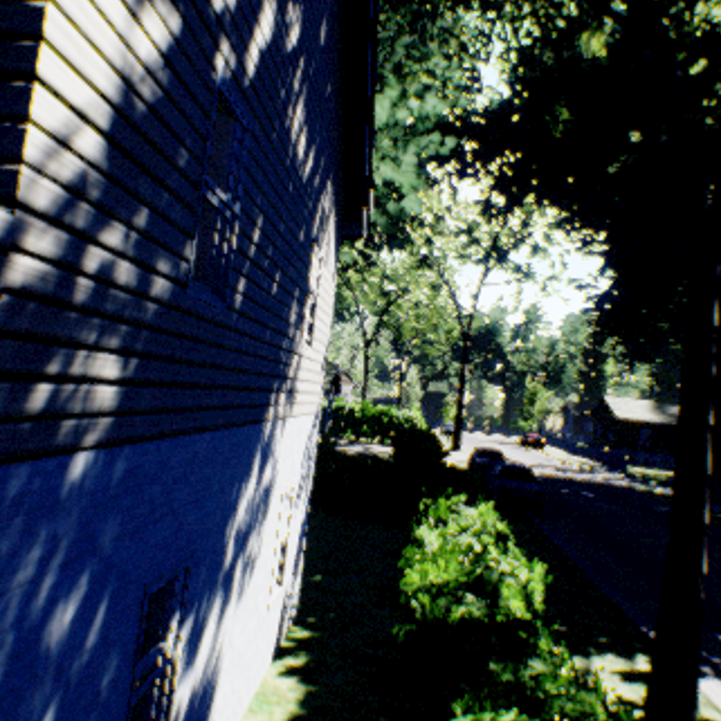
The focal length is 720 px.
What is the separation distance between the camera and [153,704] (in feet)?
18.6

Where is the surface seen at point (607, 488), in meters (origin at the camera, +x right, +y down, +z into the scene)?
(14.68, 7.57, 43.64)

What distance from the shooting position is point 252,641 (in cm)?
880

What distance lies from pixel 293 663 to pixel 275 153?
23.9 feet

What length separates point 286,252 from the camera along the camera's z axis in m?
8.06

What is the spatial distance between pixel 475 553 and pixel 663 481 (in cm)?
5089

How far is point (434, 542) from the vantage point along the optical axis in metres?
9.15

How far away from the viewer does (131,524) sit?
171 inches

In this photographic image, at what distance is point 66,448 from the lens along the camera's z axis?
11.1ft

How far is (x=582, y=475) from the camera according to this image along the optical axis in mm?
51245

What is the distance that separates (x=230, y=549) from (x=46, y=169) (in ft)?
16.0

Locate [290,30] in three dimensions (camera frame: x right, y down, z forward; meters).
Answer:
(-0.70, -3.28, 6.97)

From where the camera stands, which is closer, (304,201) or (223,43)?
(223,43)

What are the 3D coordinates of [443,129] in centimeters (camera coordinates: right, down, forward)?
(385, -1088, 3331)

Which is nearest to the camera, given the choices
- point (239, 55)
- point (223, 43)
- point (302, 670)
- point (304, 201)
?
point (223, 43)

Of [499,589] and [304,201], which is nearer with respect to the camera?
[499,589]

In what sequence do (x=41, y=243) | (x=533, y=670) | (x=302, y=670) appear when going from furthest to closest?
1. (x=302, y=670)
2. (x=533, y=670)
3. (x=41, y=243)

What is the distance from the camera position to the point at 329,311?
488 inches

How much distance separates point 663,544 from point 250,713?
66.2ft

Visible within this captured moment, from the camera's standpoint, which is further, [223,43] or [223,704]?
[223,704]

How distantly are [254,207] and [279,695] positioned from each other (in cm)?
640

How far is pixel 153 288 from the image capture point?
4217 millimetres

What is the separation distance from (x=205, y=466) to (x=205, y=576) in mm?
1081
